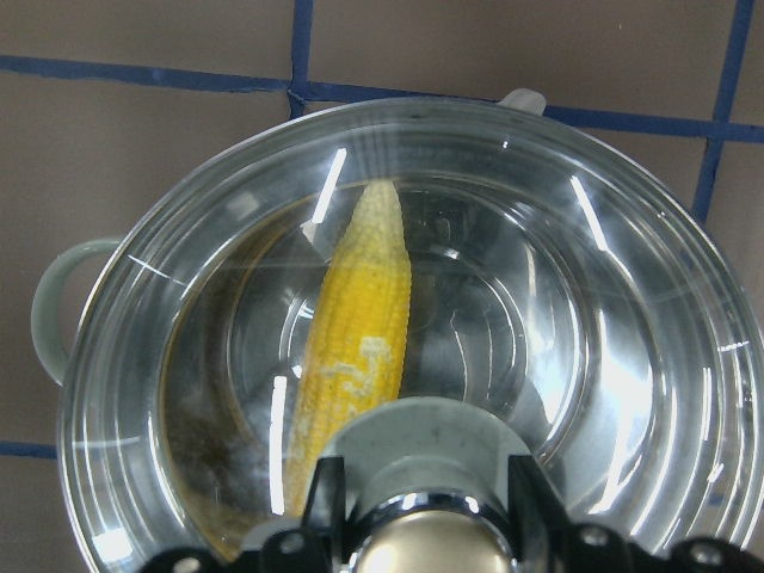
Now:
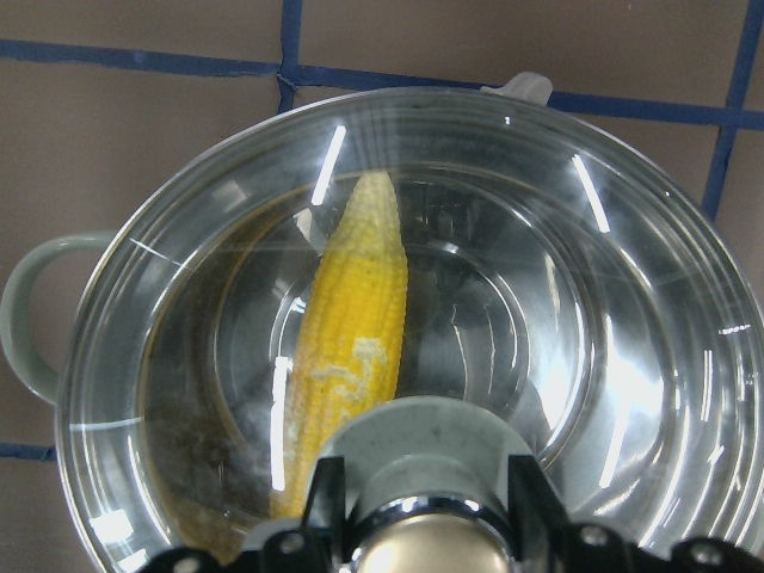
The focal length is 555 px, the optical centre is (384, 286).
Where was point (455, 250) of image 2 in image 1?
[455, 255]
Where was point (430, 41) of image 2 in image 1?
[432, 58]
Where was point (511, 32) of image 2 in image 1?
[508, 50]
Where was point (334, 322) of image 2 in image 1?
[342, 322]
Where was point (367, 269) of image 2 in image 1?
[373, 272]
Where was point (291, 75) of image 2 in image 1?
[301, 91]
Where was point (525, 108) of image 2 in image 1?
[520, 116]
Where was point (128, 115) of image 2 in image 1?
[146, 128]
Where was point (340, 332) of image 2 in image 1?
[348, 331]
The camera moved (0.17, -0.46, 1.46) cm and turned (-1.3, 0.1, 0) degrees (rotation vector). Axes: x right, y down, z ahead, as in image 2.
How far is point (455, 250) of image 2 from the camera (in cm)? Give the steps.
Match in image 1: (455, 255)
Lens distortion: small
Without the rotation = (455, 255) rotated by (1.3, -0.1, 0) degrees = (454, 242)
Disparity in y = 242 - 250 = -8 px, too small to triangulate
Depth by eye ≈ 28.0 cm
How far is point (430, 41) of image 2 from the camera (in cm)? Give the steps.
Match in image 1: (432, 58)
Lens distortion: small
Without the rotation = (432, 58) rotated by (1.3, -0.1, 0) degrees = (431, 43)
Disparity in y = 43 - 41 = 2 px, too small to triangulate
Depth by eye ≈ 28.9 cm
